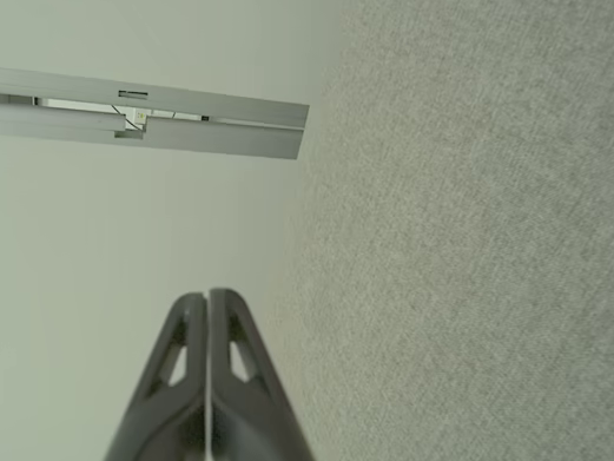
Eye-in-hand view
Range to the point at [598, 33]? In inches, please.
Approx. 7.6 in.
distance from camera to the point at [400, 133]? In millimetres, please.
Approx. 297 mm.
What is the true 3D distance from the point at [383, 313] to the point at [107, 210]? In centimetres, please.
Approx. 55.6 cm.
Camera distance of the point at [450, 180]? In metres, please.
Approx. 0.253 m.
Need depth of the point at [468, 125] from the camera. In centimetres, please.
Approx. 24.7 cm.
